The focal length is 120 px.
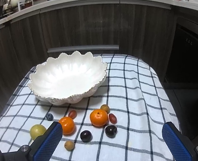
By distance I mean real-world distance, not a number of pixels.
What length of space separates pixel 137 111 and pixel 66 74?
0.33 metres

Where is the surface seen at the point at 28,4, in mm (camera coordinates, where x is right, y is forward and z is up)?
(-881, 1088, 916)

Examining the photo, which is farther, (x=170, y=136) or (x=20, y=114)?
(x=20, y=114)

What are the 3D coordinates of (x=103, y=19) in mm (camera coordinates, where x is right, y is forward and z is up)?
(24, 760, 420)

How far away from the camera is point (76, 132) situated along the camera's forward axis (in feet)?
0.94

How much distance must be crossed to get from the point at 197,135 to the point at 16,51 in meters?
1.53

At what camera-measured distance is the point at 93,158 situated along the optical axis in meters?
0.23

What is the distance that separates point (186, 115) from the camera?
1.882ft

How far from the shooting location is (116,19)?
74.8 cm

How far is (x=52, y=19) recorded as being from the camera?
783mm

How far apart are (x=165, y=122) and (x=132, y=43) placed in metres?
0.69

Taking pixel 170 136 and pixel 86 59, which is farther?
pixel 86 59

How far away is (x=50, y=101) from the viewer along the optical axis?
31.2cm

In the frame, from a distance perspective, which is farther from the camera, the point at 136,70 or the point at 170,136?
the point at 136,70

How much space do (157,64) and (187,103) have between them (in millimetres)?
429

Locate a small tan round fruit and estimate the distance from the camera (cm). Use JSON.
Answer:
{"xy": [69, 145], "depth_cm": 24.3}

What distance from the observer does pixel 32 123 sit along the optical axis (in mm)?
316

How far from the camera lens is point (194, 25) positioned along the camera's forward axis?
0.45 metres
